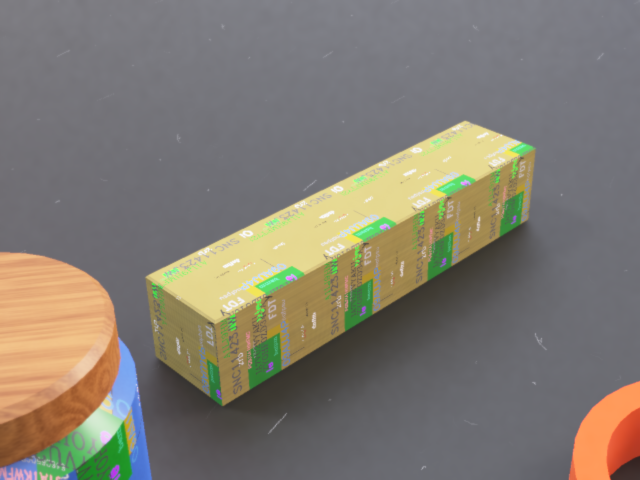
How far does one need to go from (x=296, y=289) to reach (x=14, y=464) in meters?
0.17

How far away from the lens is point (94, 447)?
0.720 ft

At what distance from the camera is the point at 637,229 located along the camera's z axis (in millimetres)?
467

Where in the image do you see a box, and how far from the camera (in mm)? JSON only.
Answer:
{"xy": [335, 258], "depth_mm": 381}

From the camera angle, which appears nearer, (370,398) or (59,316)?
(59,316)

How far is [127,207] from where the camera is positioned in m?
0.49

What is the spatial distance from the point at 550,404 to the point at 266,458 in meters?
0.10

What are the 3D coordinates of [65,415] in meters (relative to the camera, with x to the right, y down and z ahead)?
(-0.053, 0.037, 0.212)

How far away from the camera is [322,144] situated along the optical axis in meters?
0.55

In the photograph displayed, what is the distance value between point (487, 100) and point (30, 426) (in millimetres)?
434

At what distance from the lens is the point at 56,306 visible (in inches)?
9.11

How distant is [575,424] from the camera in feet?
1.17

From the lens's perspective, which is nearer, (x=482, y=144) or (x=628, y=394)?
(x=628, y=394)

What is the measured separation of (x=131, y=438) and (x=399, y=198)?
8.21 inches

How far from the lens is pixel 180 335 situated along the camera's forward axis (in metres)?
0.37

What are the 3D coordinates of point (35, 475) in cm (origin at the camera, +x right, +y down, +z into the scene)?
(-6.0, 4.9, 21.1)

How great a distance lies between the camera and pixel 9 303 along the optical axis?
233mm

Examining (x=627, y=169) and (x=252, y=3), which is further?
(x=252, y=3)
